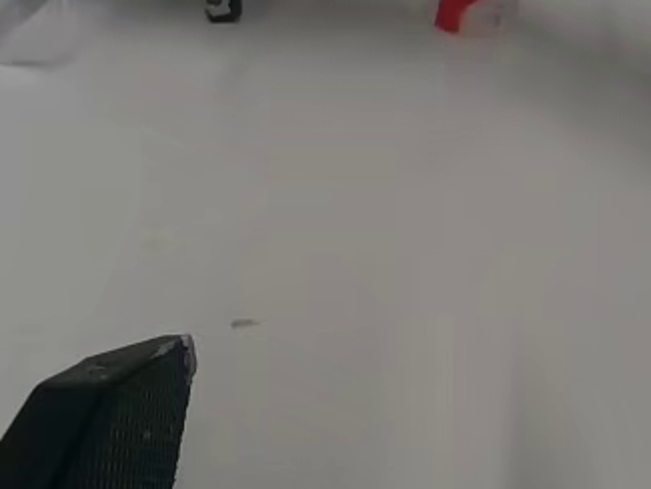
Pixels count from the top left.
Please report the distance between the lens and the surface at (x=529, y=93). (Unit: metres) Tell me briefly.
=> 0.300 m.
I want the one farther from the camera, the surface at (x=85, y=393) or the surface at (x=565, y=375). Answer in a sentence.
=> That's the surface at (x=565, y=375).
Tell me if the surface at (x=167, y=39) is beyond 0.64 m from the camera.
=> No
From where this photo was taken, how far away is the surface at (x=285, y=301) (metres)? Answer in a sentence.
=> The camera is 0.212 m from the surface at (x=285, y=301).
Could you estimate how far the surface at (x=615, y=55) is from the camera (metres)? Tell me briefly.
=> About 0.326 m.
